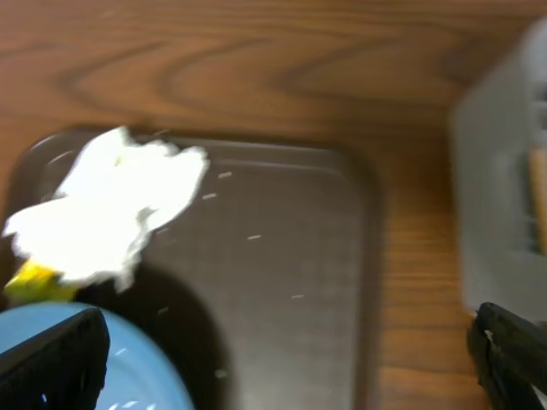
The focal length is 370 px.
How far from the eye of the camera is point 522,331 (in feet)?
0.249

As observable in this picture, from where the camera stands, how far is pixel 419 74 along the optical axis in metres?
0.306

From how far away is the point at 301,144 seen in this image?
303mm

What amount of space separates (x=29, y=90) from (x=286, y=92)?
0.235m

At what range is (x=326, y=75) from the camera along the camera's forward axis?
0.314 metres

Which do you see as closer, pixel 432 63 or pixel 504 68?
pixel 504 68

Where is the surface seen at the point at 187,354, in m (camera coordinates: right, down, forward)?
(-0.064, 0.112, 0.277)

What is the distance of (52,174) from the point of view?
1.033 feet

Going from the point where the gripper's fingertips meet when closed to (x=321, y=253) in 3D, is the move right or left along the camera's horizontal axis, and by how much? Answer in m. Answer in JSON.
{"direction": "right", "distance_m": 0.035}

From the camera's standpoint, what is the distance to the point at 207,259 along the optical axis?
28.9cm

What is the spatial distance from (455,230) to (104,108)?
31.0 cm

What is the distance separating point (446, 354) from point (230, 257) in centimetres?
17.3

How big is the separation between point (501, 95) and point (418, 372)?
0.196 metres

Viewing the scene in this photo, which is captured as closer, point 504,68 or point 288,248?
point 504,68

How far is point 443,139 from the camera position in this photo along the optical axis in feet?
0.962

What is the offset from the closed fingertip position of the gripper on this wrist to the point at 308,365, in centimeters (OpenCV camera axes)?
(2.3, 8.2, 17.3)

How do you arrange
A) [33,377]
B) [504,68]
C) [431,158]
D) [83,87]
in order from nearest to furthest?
[33,377] → [504,68] → [431,158] → [83,87]

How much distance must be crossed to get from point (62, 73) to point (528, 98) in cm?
36.7

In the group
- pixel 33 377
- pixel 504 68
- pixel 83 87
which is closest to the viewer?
pixel 33 377

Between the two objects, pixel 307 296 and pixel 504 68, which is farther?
pixel 307 296

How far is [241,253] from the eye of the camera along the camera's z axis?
288 mm

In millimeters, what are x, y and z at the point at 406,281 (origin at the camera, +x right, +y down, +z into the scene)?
(100, 58, 274)

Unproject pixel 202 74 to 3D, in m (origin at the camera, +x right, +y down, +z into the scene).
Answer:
(-0.062, -0.115, 0.325)

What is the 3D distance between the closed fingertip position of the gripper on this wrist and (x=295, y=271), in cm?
18.8

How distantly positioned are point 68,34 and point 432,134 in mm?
340

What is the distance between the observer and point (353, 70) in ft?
1.024

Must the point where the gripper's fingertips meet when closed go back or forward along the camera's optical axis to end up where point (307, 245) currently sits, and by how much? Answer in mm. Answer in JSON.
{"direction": "forward", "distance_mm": 189}
